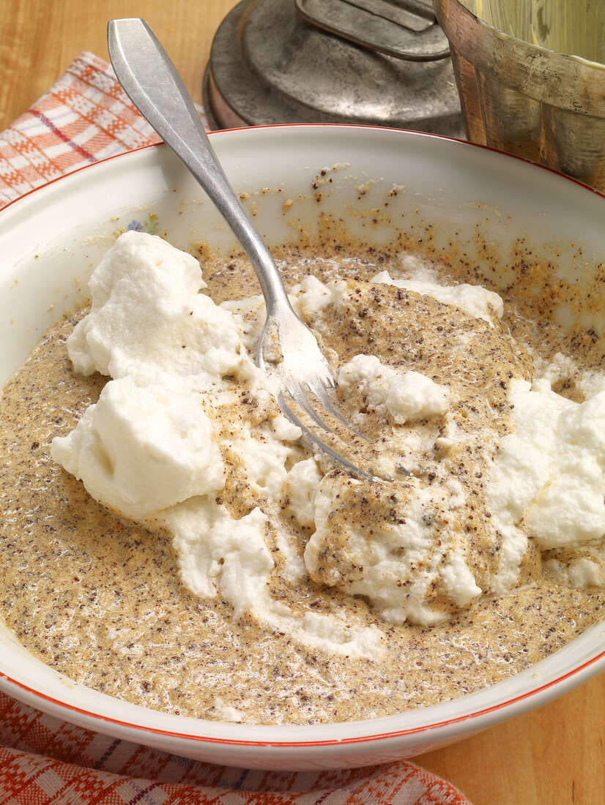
what depth is the metal fork at
In mm, please. Digits only.
Answer: 394
